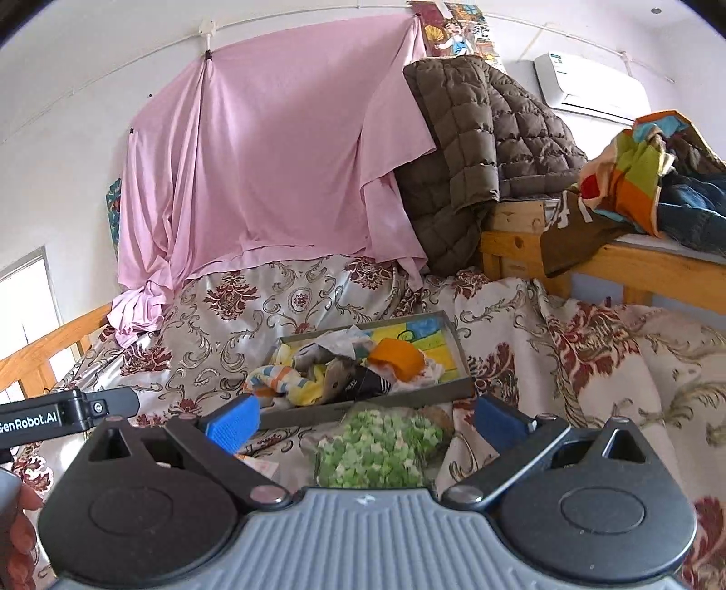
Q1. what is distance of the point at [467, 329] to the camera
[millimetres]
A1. 579 millimetres

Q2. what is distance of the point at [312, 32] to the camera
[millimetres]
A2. 1025 millimetres

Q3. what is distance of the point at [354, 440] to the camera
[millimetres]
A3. 356 millimetres

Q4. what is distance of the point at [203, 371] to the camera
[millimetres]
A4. 639 millimetres

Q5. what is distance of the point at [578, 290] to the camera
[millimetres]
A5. 492 millimetres

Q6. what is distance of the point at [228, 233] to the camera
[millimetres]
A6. 1086 millimetres

